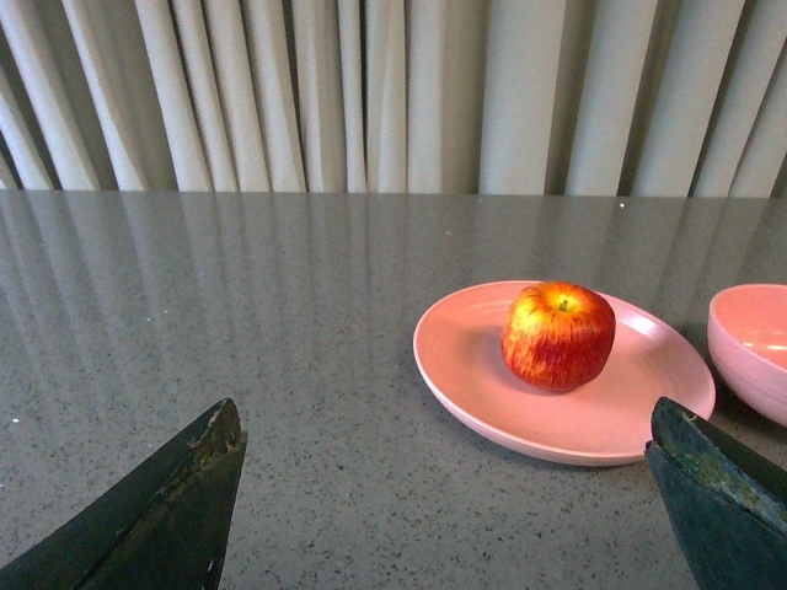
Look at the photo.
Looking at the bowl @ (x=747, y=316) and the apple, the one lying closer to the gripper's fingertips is the apple.
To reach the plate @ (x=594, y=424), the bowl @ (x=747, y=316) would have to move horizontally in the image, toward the left.
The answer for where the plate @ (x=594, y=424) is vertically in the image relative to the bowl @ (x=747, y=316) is down.
